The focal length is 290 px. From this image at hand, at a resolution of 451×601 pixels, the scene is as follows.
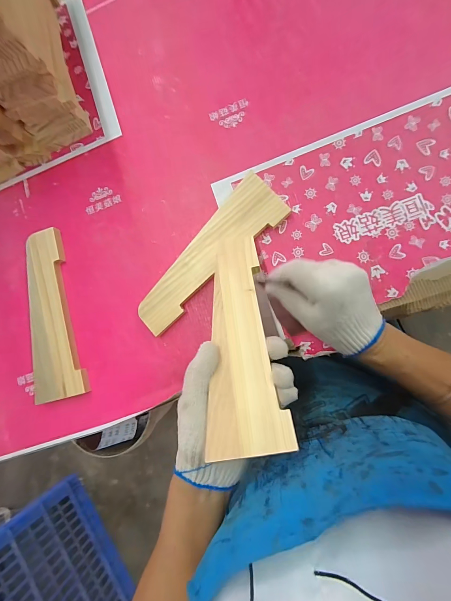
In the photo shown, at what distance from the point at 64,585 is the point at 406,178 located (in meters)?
1.445

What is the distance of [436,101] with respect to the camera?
366 millimetres

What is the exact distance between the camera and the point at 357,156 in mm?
381

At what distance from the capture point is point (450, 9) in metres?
0.366

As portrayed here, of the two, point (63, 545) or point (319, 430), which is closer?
point (319, 430)

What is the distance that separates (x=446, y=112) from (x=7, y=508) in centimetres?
193.2

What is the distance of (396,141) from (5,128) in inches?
20.35

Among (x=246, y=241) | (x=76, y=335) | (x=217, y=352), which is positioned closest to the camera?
(x=217, y=352)

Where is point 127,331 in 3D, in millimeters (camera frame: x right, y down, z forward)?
(-140, 45, 409)

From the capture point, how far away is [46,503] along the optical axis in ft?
3.460

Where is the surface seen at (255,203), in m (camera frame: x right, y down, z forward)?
(0.040, -0.128, 0.380)

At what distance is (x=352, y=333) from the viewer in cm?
30.0

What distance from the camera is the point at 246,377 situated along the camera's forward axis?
0.275 metres

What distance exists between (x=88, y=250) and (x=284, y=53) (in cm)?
39.9

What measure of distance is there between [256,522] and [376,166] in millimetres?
415

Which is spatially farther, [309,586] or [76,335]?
[76,335]

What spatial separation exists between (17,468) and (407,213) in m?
1.694

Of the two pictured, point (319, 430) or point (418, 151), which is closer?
point (319, 430)

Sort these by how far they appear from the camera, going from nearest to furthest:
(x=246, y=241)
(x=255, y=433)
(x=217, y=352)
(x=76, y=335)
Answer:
(x=255, y=433)
(x=217, y=352)
(x=246, y=241)
(x=76, y=335)

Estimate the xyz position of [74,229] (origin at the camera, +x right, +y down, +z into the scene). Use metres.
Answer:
(-0.227, -0.106, 0.431)

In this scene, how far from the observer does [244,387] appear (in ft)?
0.888

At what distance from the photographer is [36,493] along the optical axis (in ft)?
4.194

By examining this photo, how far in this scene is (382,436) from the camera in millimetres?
236
